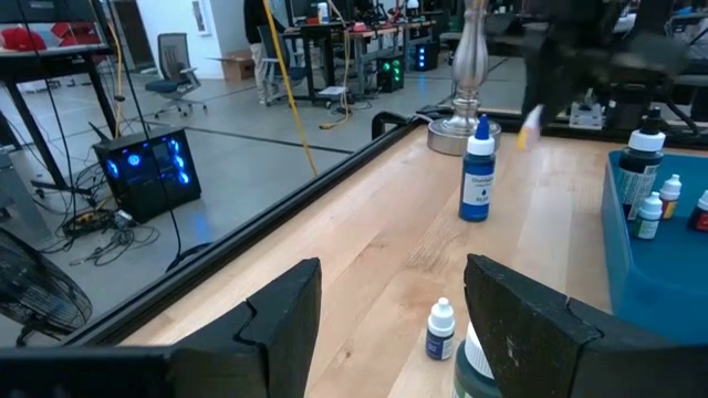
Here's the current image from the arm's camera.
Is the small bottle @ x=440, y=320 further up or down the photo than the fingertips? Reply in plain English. The small bottle @ x=440, y=320 is further down in the photo.
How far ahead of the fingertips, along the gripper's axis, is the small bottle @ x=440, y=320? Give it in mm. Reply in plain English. The remaining forward travel before the fingers are even with the small bottle @ x=440, y=320 is 98 mm.
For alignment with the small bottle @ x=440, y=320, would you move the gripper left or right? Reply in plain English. To grasp the small bottle @ x=440, y=320, the jaws have to slide right.
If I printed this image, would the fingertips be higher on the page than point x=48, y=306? Yes.
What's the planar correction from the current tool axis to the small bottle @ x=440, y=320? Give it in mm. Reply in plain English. To center the small bottle @ x=440, y=320 on the tool axis, the gripper moves 45 mm right and 97 mm down.
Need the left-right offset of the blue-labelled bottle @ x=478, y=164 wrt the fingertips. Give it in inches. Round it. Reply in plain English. The TCP must translate sideways to align with the blue-labelled bottle @ x=478, y=164, by 5 in right.
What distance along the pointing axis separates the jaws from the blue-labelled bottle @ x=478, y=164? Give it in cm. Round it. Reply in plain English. The gripper's remaining advance to be level with the blue-labelled bottle @ x=478, y=164 is 28 cm.
